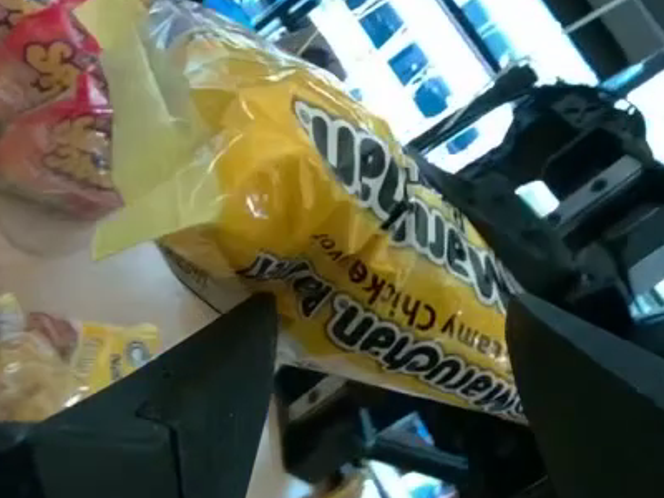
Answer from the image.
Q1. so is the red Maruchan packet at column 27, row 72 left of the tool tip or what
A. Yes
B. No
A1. A

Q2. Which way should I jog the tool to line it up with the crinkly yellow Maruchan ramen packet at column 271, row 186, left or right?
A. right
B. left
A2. B

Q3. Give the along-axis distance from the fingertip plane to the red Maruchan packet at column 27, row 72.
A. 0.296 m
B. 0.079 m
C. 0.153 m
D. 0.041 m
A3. A

